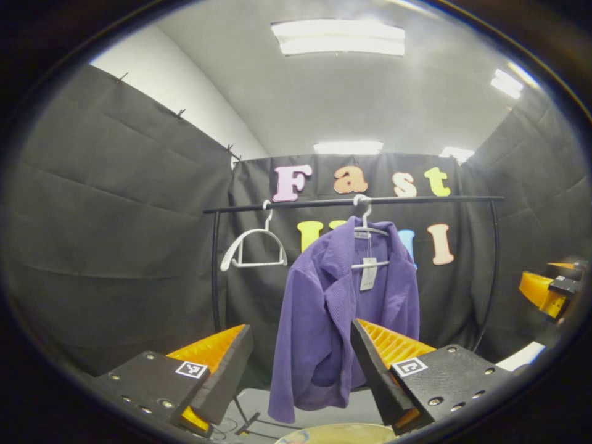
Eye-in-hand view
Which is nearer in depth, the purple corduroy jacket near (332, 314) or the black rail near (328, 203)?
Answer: the purple corduroy jacket
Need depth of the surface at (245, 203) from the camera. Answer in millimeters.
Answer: 1348mm
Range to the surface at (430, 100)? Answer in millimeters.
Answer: 1509mm
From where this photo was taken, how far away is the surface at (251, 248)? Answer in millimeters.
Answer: 1245mm
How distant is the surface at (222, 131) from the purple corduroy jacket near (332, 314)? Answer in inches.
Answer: 78.5in
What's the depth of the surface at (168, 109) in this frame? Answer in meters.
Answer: 0.834m
